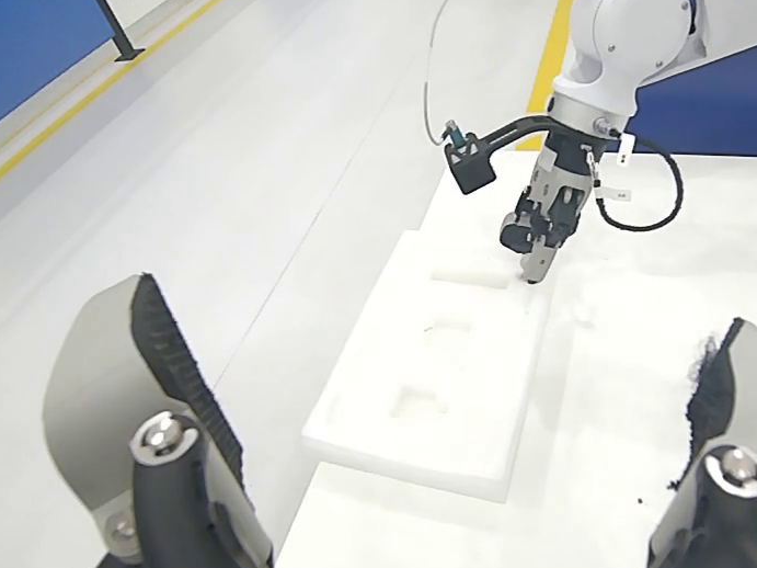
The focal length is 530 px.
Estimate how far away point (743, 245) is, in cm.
63.9
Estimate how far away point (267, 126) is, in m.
2.230
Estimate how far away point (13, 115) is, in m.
2.614
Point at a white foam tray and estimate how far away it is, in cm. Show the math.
Location: (424, 396)
Opposite edges: (348, 339), (529, 380)
Span in pixels = √((529 − 348)² + (380 − 339)²) = 186 px
Actual span ≈ 20.0 cm
Distance = focal length × actual span / span in pixels = 530 × 20.0 / 186 = 57.0 cm
